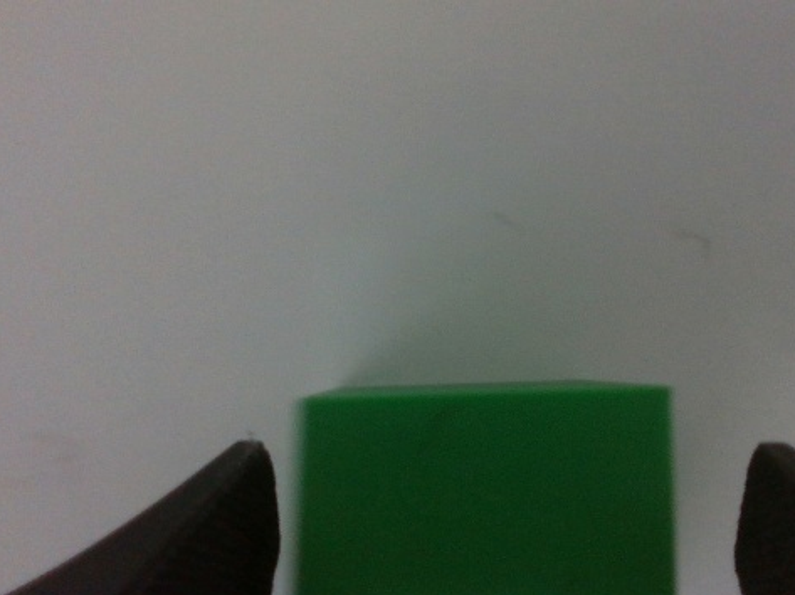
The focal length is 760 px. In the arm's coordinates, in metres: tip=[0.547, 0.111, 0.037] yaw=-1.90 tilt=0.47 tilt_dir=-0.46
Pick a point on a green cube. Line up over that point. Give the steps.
Green cube: pixel (486, 493)
Going straight down, the gripper lands at: (508, 503)
Gap right in the picture ≈ -0.005 m
Gap up in the picture ≈ 0.002 m
Picture right, in the arm's axes = (cos(yaw), sin(yaw)) = (cos(-1.90), sin(-1.90)) = (-0.323, -0.946)
Picture up, in the arm's axes = (-sin(yaw), cos(yaw)) = (0.946, -0.323)
Move = gap right × picture right + gap up × picture up = -0.005 × (-0.323, -0.946) + 0.002 × (0.946, -0.323) = (0.004, 0.004) m
New position = tip + move = (0.547, 0.111) + (0.004, 0.004) = (0.551, 0.115) m
Distance to move = √(0.004² + 0.004²) = 0.006 m
Lined up before moving (within 0.02 m)? 0.006 < 0.02, so yes
